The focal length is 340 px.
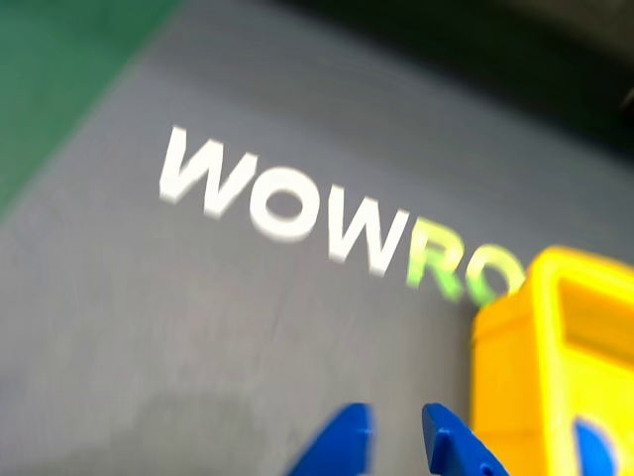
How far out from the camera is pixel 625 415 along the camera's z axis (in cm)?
21.3

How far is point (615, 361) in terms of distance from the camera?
227 millimetres
